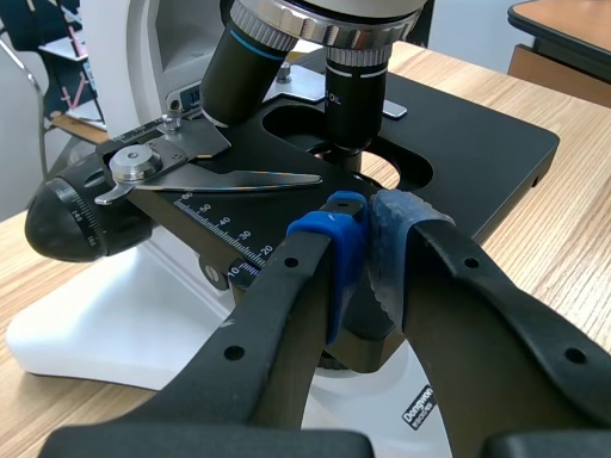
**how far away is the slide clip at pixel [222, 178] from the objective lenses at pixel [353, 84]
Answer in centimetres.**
About 5.9 cm.

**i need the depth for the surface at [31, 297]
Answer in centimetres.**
Its depth is about 37.5 cm.

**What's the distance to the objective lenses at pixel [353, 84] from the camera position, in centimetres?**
It's roughly 17.2 cm from the lens.

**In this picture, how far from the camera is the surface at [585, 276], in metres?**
The surface at [585, 276] sits about 0.376 m away.

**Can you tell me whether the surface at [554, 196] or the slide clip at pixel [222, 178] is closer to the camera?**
That would be the slide clip at pixel [222, 178].

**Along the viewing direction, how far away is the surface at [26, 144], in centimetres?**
Estimated at 136.5 cm.

